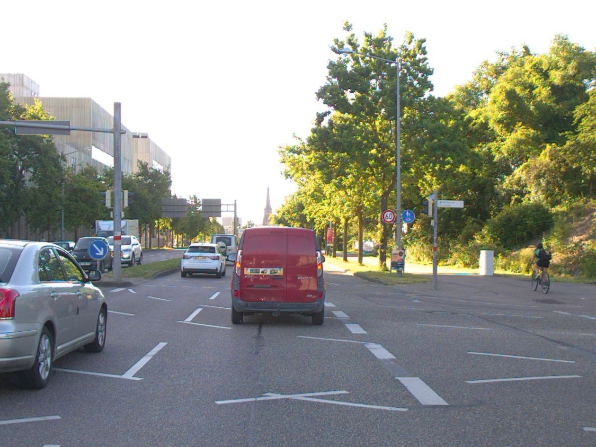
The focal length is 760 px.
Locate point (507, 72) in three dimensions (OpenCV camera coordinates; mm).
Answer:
(14592, -9995, 53689)

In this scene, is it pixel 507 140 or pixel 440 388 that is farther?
pixel 507 140

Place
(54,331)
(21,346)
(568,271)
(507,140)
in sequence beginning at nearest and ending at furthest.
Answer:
(21,346) < (54,331) < (568,271) < (507,140)

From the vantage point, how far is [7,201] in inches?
2213

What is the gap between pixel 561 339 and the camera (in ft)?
40.8

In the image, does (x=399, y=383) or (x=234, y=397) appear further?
(x=399, y=383)

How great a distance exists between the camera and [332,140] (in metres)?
39.1

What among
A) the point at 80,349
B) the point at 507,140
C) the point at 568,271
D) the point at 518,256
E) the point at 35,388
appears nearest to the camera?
the point at 35,388

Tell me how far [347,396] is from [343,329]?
19.6ft

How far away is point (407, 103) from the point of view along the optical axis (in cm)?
3655

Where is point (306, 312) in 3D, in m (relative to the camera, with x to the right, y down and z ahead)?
(0.15, 1.52, 13.58)

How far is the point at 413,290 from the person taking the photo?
1064 inches

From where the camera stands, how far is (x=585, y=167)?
4431 cm

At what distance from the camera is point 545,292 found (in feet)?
83.9

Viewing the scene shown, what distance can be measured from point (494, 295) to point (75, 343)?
1884 cm

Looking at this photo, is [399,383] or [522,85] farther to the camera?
[522,85]

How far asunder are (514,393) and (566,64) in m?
46.6

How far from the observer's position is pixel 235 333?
504 inches

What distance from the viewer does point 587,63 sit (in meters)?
52.3

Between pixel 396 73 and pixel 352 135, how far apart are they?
3703mm

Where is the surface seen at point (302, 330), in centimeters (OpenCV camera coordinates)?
(8, 176, 1311)

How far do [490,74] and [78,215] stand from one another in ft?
138

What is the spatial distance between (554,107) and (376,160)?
62.6 feet
